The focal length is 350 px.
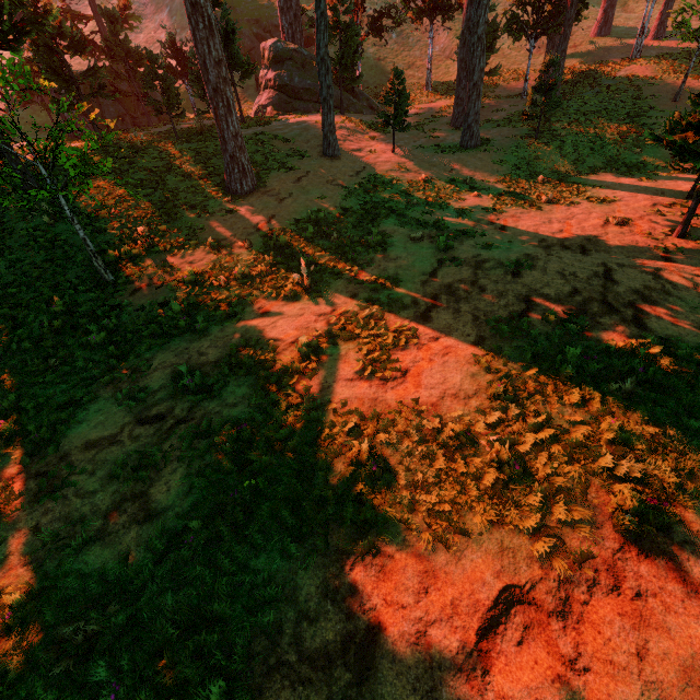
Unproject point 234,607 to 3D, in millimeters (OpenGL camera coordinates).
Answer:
(-1373, -3064, -4164)

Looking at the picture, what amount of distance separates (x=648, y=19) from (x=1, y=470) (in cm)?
4056

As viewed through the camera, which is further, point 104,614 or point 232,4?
point 232,4

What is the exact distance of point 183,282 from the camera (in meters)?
10.6

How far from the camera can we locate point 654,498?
176 inches

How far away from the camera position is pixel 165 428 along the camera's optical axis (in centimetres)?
650

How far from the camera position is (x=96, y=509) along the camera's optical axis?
213 inches

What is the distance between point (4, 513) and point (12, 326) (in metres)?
6.22

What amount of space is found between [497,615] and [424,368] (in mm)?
3993

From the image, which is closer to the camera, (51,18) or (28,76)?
(28,76)

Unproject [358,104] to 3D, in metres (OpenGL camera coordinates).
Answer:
(0.61, 18.39, -26.22)

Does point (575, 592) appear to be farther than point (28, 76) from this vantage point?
No

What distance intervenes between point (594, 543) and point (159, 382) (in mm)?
8072

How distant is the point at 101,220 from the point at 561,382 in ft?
49.8

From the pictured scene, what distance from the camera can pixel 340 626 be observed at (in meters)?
3.90

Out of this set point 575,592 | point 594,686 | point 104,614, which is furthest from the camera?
point 104,614

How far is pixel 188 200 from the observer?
13.9 metres

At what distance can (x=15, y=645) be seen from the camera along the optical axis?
4.10 metres

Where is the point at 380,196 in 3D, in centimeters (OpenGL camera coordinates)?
(129, 660, -1502)

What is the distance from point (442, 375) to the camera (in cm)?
666

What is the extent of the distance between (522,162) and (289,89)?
1711 centimetres

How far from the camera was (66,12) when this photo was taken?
25375 mm

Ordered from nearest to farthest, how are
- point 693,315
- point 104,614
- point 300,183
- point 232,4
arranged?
point 104,614 → point 693,315 → point 300,183 → point 232,4
